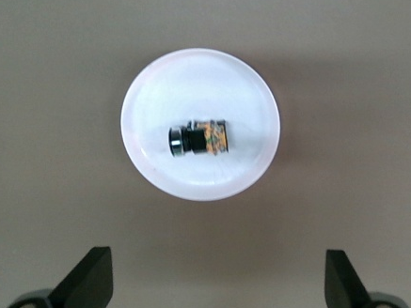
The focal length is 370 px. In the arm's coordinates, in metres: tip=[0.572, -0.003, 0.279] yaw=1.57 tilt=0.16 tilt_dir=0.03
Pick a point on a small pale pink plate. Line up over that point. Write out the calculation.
Small pale pink plate: at (226, 87)
Where the gripper would land: (233, 113)
Error right in the picture ~ -0.007 m
Error up in the picture ~ 0.031 m
Picture right, in the arm's axes = (cos(yaw), sin(yaw)) = (cos(1.57), sin(1.57)) = (0.001, 1.000)
Picture up, in the arm's axes = (-sin(yaw), cos(yaw)) = (-1.000, 0.001)
Move = error right * picture right + error up * picture up = -0.007 * (0.001, 1.000) + 0.031 * (-1.000, 0.001) = (-0.031, -0.007) m
Goal = tip + move = (0.572, -0.003) + (-0.031, -0.007) = (0.541, -0.010) m
Length of the move = sqrt((-0.031)**2 + (-0.007)**2) = 0.032 m
Lined up before moving (within 0.02 m)? 0.032 >= 0.02, so no
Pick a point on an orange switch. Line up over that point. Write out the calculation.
Orange switch: at (198, 139)
Where the gripper would land: (233, 113)
Error right in the picture ~ -0.038 m
Error up in the picture ~ -0.024 m
Picture right, in the arm's axes = (cos(yaw), sin(yaw)) = (cos(1.57), sin(1.57)) = (0.001, 1.000)
Picture up, in the arm's axes = (-sin(yaw), cos(yaw)) = (-1.000, 0.001)
Move = error right * picture right + error up * picture up = -0.038 * (0.001, 1.000) + (-0.024) * (-1.000, 0.001) = (0.024, -0.038) m
Goal = tip + move = (0.572, -0.003) + (0.024, -0.038) = (0.596, -0.041) m
Length of the move = sqrt(0.024**2 + (-0.038)**2) = 0.045 m
Lined up before moving (within 0.02 m)? 0.045 >= 0.02, so no
